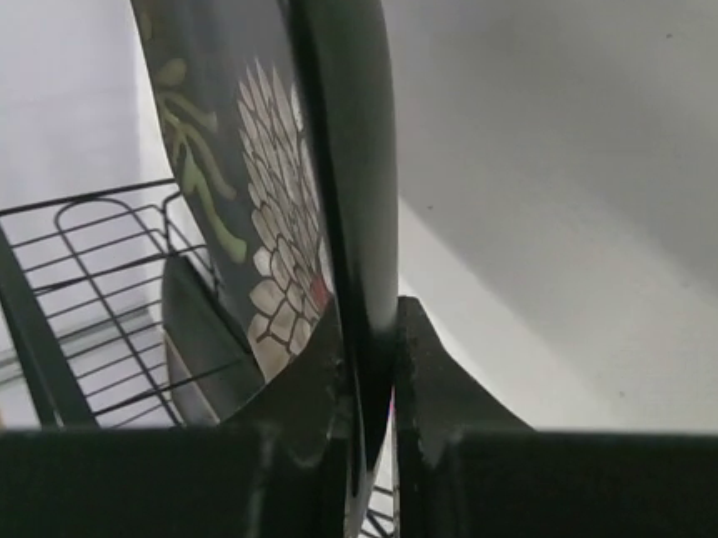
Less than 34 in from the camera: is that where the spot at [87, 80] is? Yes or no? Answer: Yes
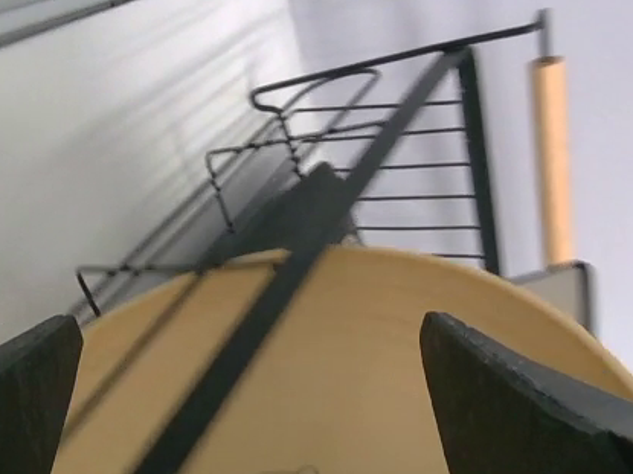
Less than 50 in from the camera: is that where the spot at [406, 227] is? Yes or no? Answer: Yes
